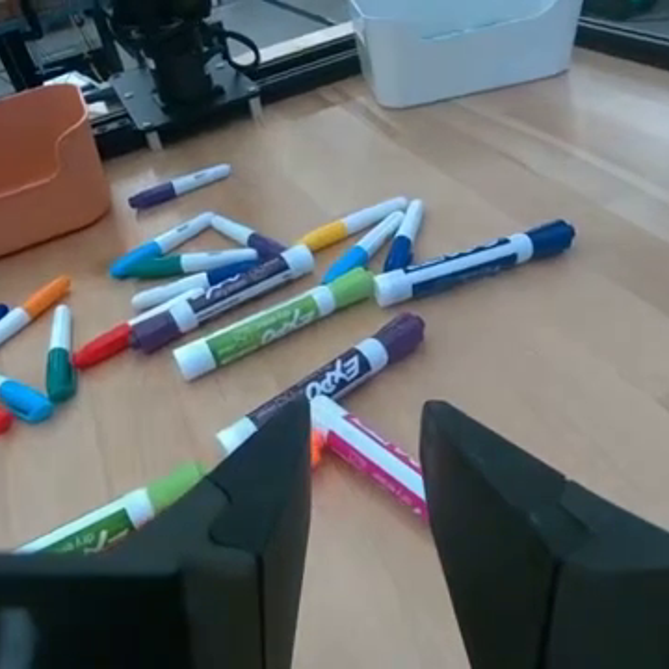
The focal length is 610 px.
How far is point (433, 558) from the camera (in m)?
0.229
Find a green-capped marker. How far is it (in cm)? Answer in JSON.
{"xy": [60, 370], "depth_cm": 33.6}
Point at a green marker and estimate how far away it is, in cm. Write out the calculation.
Position in the image: (283, 318)
Edges: (178, 367), (370, 277)
Size in pixels = sqrt((370 - 178)**2 + (367 - 277)**2) = 212 px
Real size ~ 11.8 cm
Depth = focal length * real size / size in pixels = 610 * 11.8 / 212 = 34.0 cm
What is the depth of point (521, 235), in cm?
34.8
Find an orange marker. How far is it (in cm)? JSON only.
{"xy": [54, 288], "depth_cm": 40.6}
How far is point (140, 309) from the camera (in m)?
0.383
